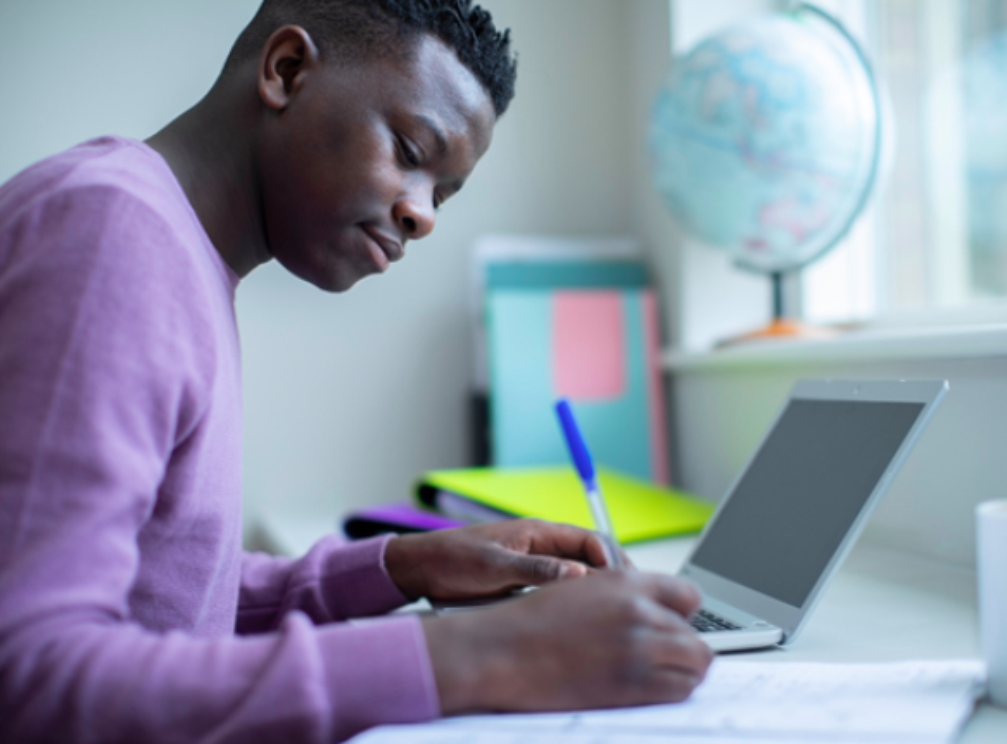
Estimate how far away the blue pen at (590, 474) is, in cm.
57.8
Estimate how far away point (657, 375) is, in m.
1.379
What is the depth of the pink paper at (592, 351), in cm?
135.7
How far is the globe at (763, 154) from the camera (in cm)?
103.3
